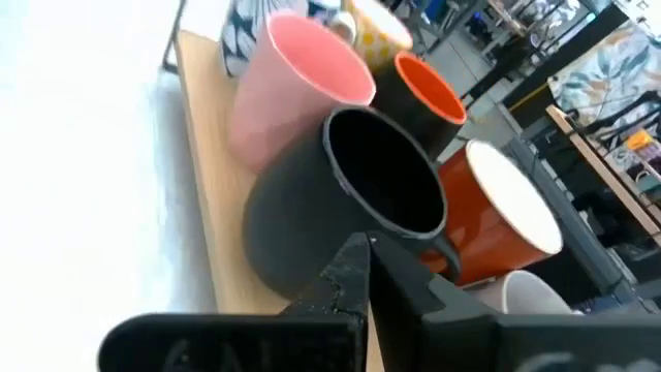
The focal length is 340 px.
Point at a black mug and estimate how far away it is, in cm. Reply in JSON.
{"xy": [341, 179], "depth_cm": 14.2}
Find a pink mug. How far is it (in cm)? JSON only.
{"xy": [304, 83], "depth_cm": 19.4}
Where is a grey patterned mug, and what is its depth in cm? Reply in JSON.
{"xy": [234, 40], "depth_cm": 27.7}
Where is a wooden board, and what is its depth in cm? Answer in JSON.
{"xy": [244, 296], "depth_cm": 20.4}
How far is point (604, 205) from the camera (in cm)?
198.7
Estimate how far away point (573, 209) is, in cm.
201.4
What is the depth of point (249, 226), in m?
0.187
